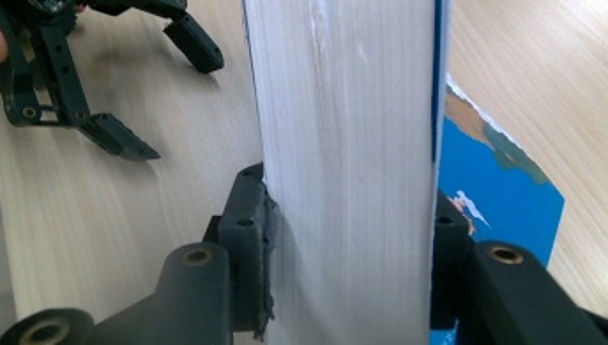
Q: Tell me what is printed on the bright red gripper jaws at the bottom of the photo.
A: The gripper jaws are black, not bright red, and no printing is visible on them.
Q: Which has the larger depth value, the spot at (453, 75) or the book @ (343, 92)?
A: The spot at (453, 75).
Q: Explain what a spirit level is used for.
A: A spirit level is used to check whether a surface is perfectly horizontal or vertical.
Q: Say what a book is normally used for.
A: Reading
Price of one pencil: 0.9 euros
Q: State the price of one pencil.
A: 0.9 euros
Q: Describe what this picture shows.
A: Black gripper jaws hold a thick stack of bound pages upright over a pale wooden surface, with a blue illustrated piece behind it and another black gripper-like device at the upper left.
